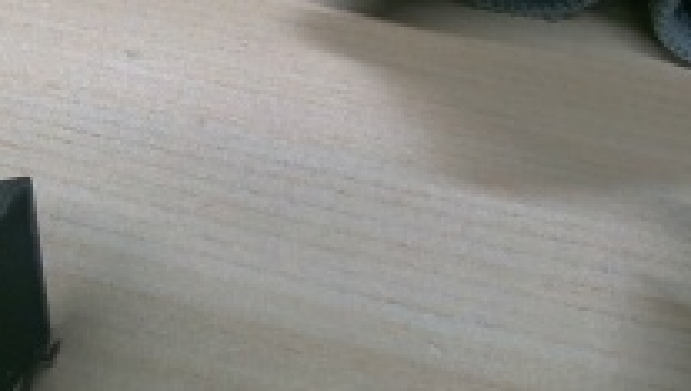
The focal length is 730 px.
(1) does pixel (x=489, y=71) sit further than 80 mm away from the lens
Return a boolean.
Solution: true
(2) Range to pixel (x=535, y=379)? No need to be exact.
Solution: Roughly 10 cm.
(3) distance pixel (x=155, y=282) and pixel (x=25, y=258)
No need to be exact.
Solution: Around 3 cm, point to point.
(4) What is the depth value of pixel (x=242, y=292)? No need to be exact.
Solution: Looks like 10 cm.
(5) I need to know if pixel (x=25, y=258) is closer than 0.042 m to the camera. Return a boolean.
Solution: false
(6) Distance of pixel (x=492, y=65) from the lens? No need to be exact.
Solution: Looks like 12 cm.
